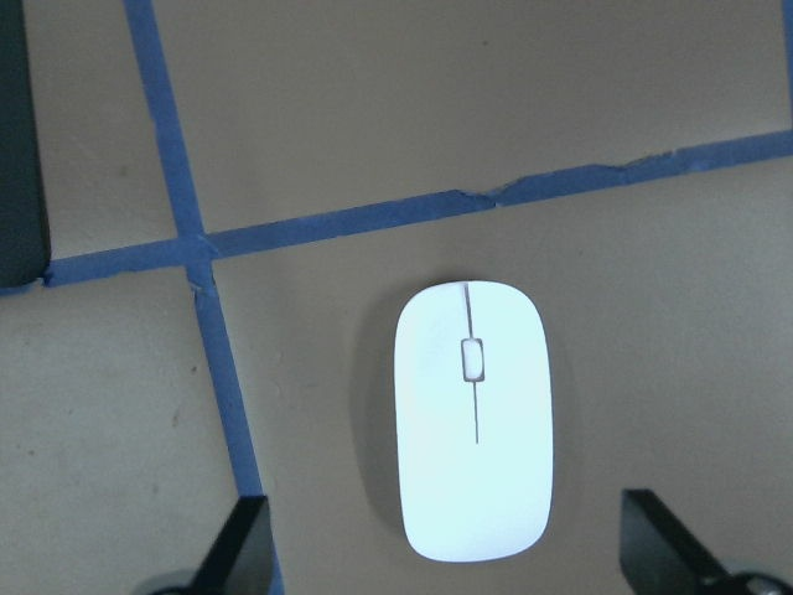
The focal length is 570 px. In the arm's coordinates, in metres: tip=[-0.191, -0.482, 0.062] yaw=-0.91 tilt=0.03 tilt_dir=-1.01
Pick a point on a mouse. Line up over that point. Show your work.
Mouse: pixel (472, 371)
Going straight down, the gripper lands at: (429, 447)
Offset right in the image ~ 0.016 m
Offset up in the image ~ 0.028 m
Image right, in the arm's axes = (cos(yaw), sin(yaw)) = (cos(-0.91), sin(-0.91)) = (0.614, -0.790)
Image up, in the arm's axes = (-sin(yaw), cos(yaw)) = (0.790, 0.614)
Move = offset right * image right + offset up * image up = 0.016 * (0.614, -0.790) + 0.028 * (0.790, 0.614) = (0.032, 0.005) m
New position = tip + move = (-0.191, -0.482) + (0.032, 0.005) = (-0.159, -0.477) m
Distance to move = sqrt(0.032**2 + 0.005**2) = 0.032 m
Lined up to begin with (within 0.02 m)? 0.032 >= 0.02, so no
